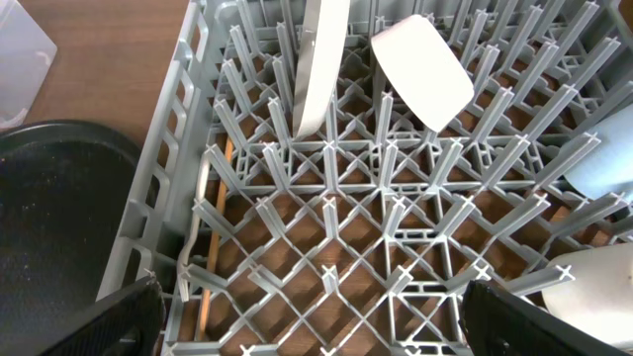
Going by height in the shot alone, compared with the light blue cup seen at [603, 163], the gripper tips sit lower.
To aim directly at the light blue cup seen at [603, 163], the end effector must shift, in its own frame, down.
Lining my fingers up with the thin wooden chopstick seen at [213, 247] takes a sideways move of 10.3cm left.
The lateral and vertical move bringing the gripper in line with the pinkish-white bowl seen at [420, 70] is 9.2cm right and 4.0cm up.
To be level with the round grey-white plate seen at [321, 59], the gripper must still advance 17.6cm.
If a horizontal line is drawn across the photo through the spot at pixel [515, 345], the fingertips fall above it.
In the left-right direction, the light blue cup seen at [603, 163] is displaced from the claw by 25.2cm right.
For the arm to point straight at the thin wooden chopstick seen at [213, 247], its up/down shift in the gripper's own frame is 12.9cm down.
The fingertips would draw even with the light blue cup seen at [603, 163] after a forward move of 18.8cm.
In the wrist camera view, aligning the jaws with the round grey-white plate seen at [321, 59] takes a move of 0.5cm right and 5.2cm up.
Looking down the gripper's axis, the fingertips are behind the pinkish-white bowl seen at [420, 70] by 22.1cm.
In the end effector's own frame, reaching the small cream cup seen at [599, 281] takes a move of 19.3cm right, 8.2cm down and 9.7cm forward.
